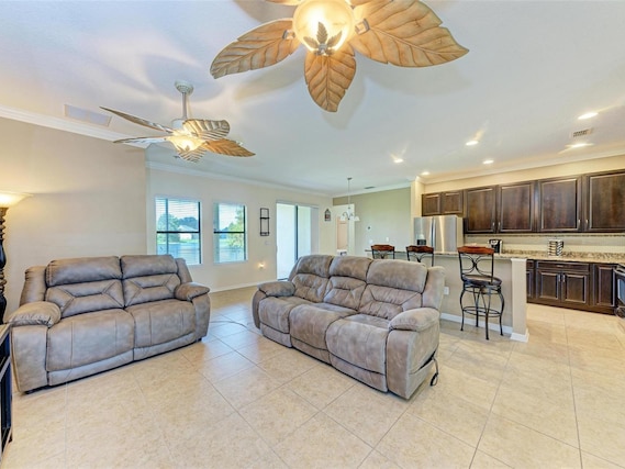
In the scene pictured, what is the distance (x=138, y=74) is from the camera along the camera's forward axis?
2170 millimetres

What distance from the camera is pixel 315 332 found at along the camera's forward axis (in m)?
2.57

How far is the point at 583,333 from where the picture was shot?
3387 mm

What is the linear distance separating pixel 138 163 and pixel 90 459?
356 cm

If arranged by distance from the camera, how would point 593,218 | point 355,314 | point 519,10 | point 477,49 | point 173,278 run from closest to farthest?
point 519,10 < point 477,49 < point 355,314 < point 173,278 < point 593,218

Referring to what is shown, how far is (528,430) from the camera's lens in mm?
1757

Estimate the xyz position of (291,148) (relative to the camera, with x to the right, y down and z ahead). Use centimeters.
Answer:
(-34, -136, 413)

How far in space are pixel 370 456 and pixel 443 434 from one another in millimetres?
539

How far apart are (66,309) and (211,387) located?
172 cm

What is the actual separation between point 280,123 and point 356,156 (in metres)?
1.77

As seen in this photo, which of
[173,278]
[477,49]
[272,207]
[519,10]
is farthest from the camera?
[272,207]

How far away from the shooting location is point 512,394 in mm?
2129

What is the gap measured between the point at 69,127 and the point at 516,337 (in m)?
6.04

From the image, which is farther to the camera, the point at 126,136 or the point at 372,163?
the point at 372,163

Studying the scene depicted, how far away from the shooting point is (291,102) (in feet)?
8.92

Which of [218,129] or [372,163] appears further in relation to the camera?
[372,163]

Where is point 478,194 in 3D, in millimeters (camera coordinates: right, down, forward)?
(3565, -853, 5667)

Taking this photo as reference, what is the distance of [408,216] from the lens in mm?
6952

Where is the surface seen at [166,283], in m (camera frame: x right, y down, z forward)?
(-1.87, 0.63, 3.31)

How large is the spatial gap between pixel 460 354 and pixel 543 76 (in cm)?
273

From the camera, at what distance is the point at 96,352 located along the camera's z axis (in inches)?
92.9

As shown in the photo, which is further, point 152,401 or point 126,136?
point 126,136

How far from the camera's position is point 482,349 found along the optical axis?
2933mm
